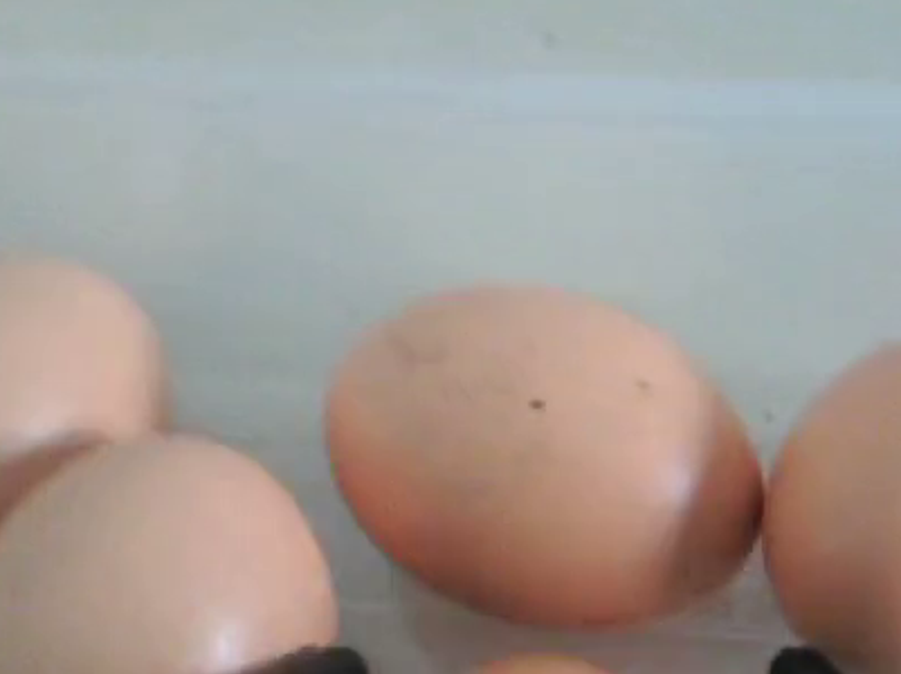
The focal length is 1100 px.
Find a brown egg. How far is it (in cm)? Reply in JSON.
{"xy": [540, 457], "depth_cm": 12.4}
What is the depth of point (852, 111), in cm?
20.2
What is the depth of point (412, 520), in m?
0.130
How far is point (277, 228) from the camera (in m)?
0.196
